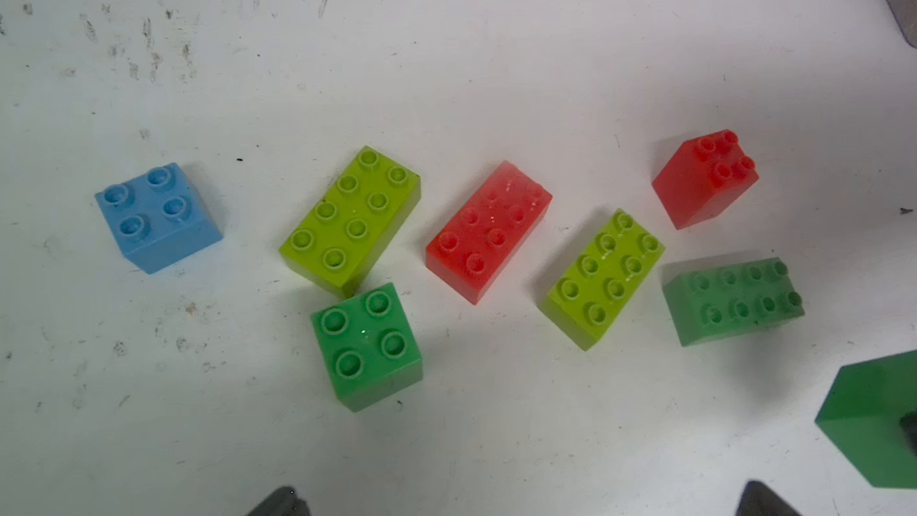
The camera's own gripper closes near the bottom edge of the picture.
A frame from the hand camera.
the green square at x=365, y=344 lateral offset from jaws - Left by 2.3 inches.
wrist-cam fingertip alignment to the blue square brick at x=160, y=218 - Left by 5.9 inches, up by 0.8 inches.
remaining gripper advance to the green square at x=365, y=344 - 2.6 inches.
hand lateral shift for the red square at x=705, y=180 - Right by 3.7 inches.
